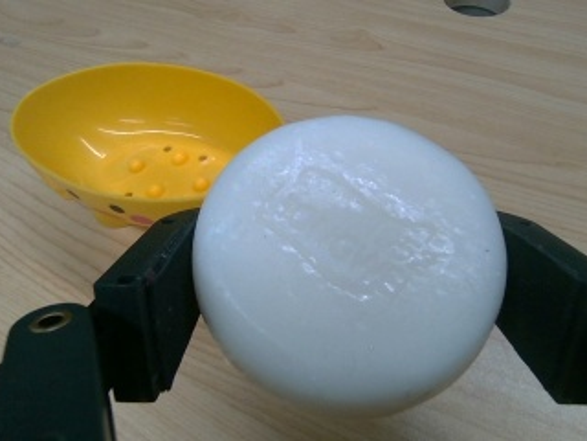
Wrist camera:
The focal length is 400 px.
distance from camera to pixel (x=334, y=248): 3.0 inches
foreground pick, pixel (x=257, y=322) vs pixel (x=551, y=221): Pixel (x=257, y=322)
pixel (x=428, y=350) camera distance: 2.8 inches
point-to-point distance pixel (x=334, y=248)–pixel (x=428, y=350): 1.0 inches
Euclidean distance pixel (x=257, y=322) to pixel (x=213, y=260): 0.6 inches
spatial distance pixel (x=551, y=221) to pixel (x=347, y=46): 7.0 inches
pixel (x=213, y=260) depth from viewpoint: 3.1 inches
